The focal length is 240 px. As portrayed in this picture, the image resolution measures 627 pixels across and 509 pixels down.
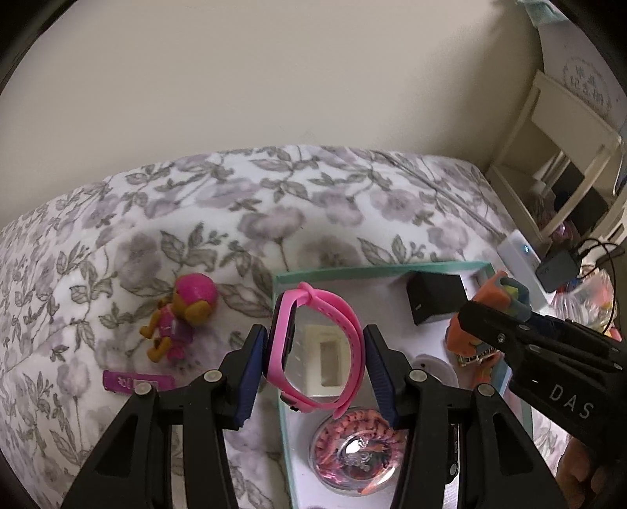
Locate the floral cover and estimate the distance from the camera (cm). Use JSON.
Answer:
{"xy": [235, 219], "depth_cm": 24.8}

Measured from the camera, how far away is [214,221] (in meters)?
0.24

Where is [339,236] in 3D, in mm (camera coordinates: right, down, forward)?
(28, -34, 249)

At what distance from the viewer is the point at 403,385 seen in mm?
74

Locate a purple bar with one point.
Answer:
(135,381)

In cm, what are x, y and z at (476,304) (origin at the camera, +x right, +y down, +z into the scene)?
(9.5, 2.0, 11.6)

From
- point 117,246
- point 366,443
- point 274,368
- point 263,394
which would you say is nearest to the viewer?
point 274,368

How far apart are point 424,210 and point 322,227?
13.9 cm

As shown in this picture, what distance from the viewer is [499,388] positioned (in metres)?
0.13

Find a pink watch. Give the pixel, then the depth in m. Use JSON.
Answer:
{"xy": [314, 345], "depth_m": 0.159}

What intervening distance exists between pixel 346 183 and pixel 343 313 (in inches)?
8.68

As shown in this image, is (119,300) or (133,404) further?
(119,300)

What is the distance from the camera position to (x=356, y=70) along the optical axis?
0.846 ft

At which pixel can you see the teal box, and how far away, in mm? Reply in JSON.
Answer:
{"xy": [376, 269], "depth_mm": 201}

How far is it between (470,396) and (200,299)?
0.589 feet

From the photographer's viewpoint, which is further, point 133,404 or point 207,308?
point 207,308

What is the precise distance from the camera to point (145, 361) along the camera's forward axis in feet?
0.54

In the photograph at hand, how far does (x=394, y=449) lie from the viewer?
12.4 cm

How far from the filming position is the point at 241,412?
7.0cm

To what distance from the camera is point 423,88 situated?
282 mm
